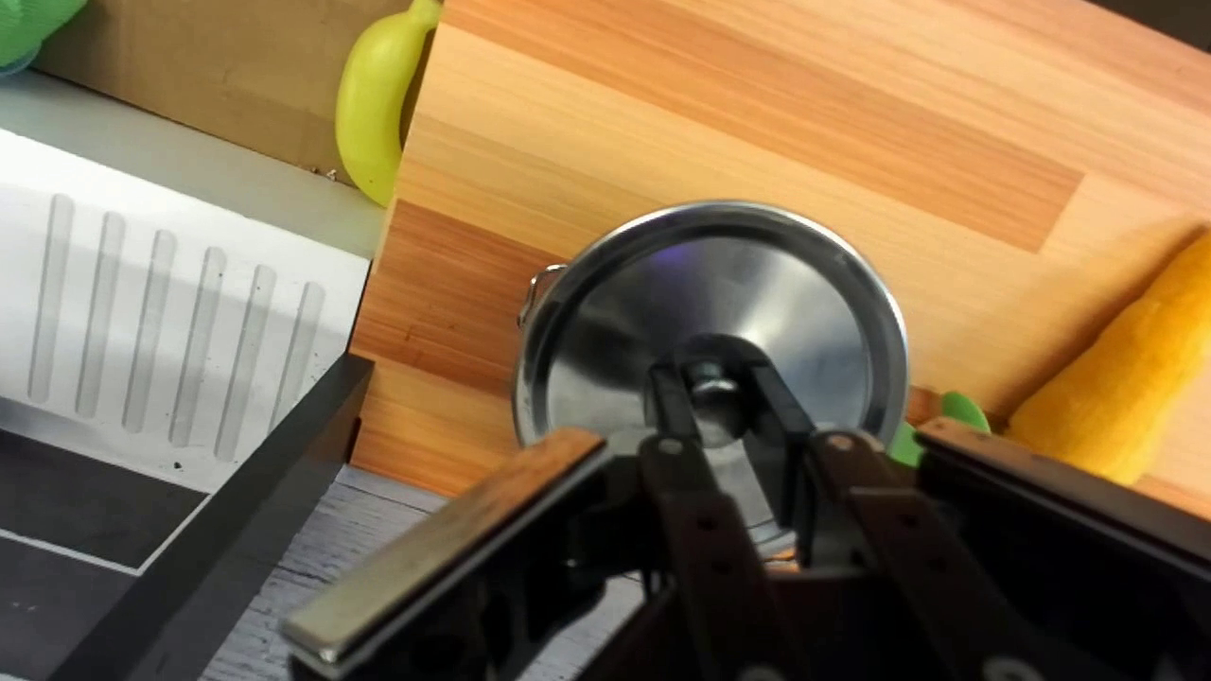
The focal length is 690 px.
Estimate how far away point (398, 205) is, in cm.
24.5
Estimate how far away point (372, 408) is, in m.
0.27
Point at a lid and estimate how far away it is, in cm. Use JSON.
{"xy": [733, 268], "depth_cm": 16.4}
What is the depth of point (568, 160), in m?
0.24
